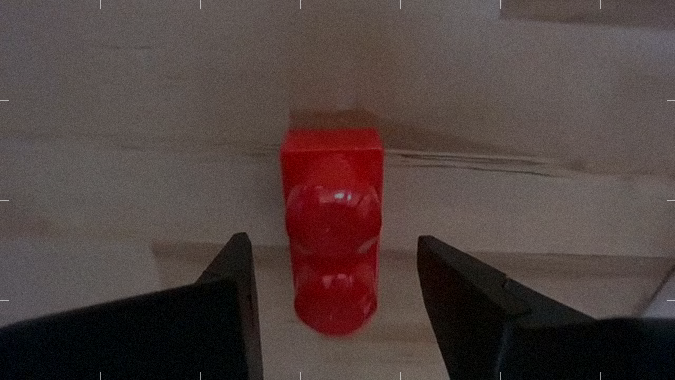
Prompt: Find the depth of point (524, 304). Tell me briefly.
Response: 64 mm.

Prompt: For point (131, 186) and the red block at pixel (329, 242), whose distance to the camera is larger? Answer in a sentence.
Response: The farther one is point (131, 186).

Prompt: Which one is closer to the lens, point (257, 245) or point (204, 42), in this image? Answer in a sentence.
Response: Point (204, 42) is closer to the camera.

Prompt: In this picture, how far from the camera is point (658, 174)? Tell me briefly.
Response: 129 mm or so.

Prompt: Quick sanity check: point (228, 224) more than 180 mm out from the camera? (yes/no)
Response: No

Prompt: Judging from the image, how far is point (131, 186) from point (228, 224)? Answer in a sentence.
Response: I get 37 mm.

